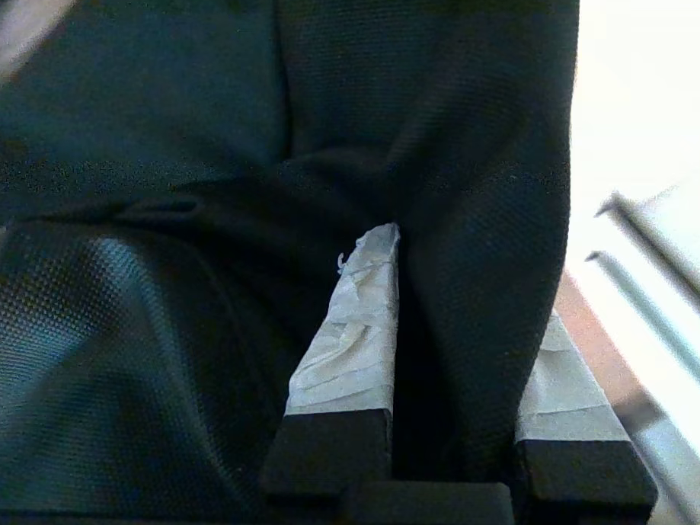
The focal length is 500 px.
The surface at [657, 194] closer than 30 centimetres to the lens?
No.
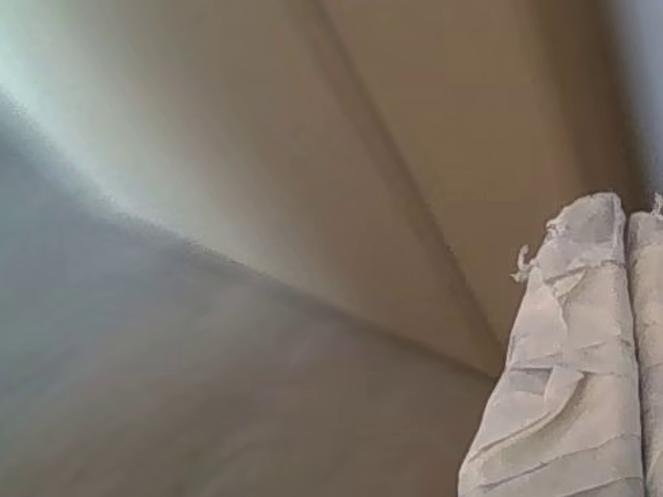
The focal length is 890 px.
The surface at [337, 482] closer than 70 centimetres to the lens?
No.
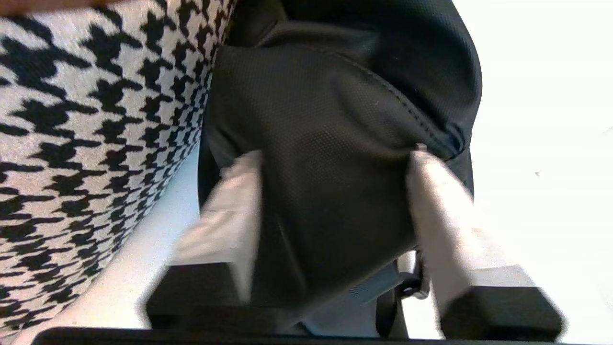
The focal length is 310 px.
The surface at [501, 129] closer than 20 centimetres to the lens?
No.
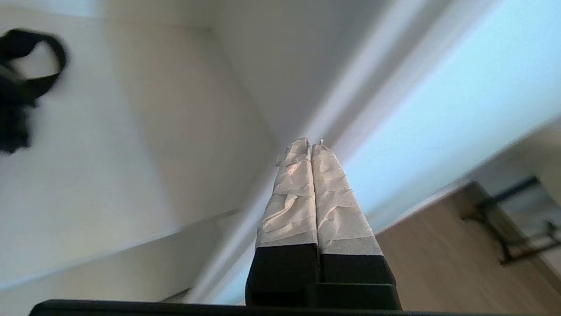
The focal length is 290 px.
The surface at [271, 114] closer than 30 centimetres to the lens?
No.
